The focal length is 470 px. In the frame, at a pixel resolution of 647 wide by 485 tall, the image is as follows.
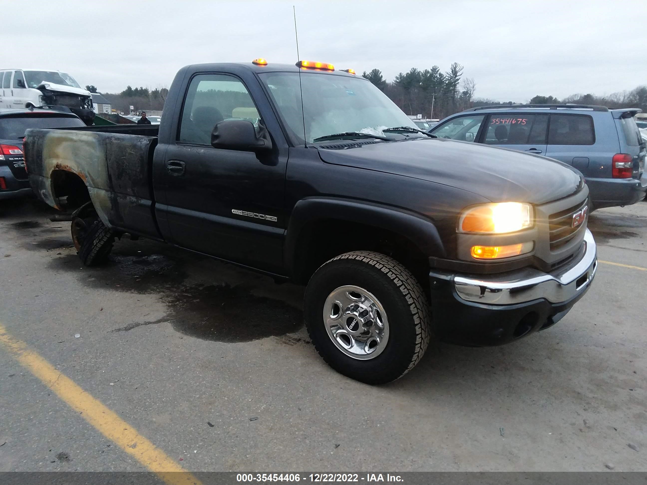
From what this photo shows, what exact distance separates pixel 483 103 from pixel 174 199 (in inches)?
1448

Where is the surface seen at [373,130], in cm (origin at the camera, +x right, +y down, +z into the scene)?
(38, -86, 358)

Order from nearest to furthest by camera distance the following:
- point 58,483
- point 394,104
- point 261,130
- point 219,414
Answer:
point 58,483 → point 219,414 → point 261,130 → point 394,104

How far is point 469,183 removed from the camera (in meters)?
2.53

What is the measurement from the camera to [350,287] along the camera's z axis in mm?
2852

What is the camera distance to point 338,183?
2822 millimetres

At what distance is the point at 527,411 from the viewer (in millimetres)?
2740

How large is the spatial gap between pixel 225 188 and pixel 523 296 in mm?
2123

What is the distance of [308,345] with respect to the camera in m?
3.49

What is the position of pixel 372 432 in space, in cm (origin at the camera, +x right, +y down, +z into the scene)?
(26, 103, 253)

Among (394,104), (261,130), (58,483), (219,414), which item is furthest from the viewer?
(394,104)

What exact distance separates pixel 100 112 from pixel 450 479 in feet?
130

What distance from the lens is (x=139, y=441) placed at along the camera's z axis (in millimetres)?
2451

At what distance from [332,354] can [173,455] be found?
1.12m

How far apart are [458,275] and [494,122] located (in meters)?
5.37

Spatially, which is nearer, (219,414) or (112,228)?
(219,414)

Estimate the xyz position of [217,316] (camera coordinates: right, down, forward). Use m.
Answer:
(-0.90, 0.62, 3.96)

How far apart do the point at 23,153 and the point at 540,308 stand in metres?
6.14

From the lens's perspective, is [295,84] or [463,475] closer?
[463,475]

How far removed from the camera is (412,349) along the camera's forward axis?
268 cm

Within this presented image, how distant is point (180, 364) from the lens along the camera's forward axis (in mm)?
3199

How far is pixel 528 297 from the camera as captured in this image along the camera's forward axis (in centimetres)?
247

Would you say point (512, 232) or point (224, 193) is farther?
point (224, 193)
